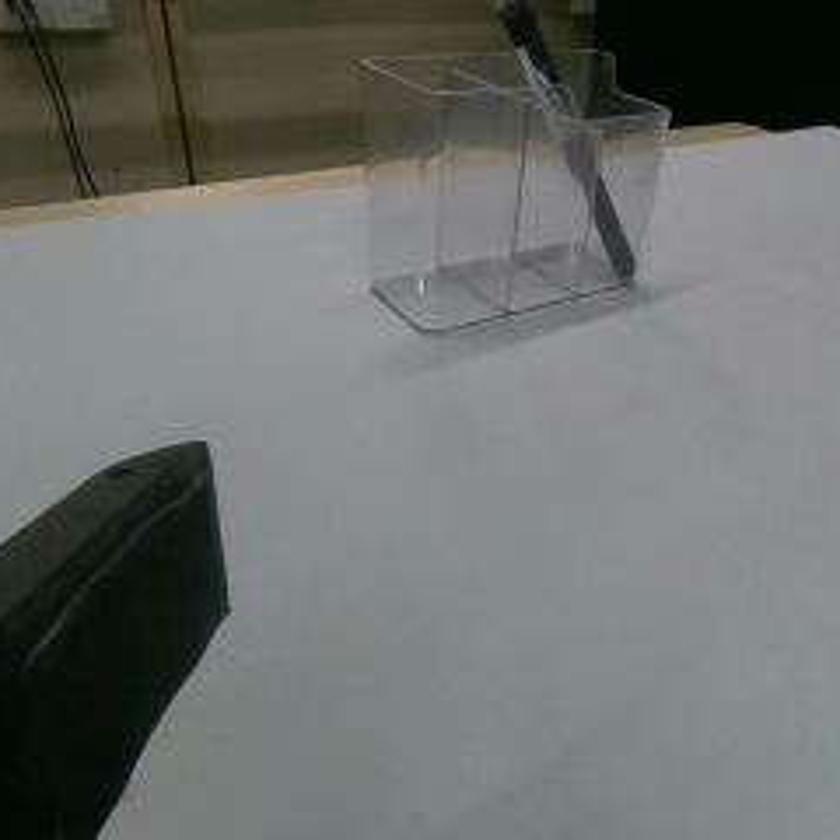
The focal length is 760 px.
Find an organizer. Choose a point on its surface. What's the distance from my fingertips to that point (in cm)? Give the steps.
Where the fingertips would meet: pixel (566, 470), depth ≈ 11.4 cm
Organizer: pixel (512, 162), depth ≈ 30.4 cm
Forward = object depth - fingertip depth = 30.4 - 11.4 = 19.0 cm
Right of the fingertips ≈ -0.5 cm
Down from the fingertips ≈ -11.1 cm
Distance = √(forward² + right² + down²) = √(19.0² + (-0.5)² + (-11.1)²) = 22.0 cm
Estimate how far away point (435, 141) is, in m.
0.283
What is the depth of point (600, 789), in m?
0.170
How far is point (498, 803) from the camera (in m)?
0.166
